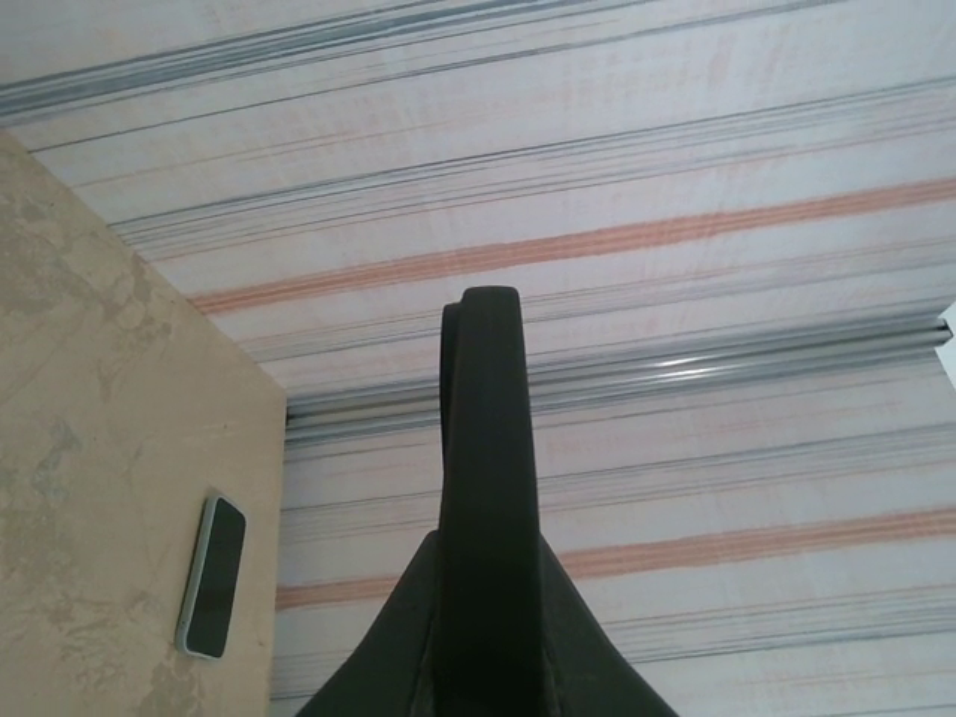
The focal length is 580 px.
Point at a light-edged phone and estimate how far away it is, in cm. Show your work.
Pixel: (203, 616)
Endpoints: (197, 656), (228, 501)
Apparent span = √((228 - 197)² + (656 - 501)²) = 158 px
Actual span ≈ 15.1 cm
Distance = focal length × actual span / apparent span = 580 × 15.1 / 158 = 55.4 cm
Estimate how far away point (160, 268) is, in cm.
57.3
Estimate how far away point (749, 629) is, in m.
0.705
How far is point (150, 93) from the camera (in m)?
0.404
